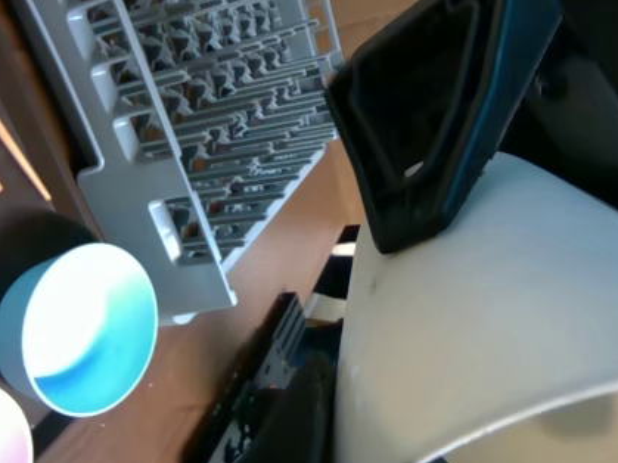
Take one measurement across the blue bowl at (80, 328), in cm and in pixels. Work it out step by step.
Real size ~ 11.7 cm
Edge pixels: (8, 290), (149, 360)
Apparent size = sqrt((149 - 8)**2 + (360 - 290)**2) = 157 px
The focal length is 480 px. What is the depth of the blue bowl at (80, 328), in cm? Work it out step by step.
Depth = focal length * real size / apparent size = 480 * 11.7 / 157 = 35.8 cm
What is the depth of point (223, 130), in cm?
57.6
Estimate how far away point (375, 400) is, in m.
0.06
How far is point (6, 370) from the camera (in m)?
0.30
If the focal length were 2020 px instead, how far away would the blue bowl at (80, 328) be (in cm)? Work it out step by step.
Depth = focal length * real size / apparent size = 2020 * 11.7 / 157 = 150.5 cm
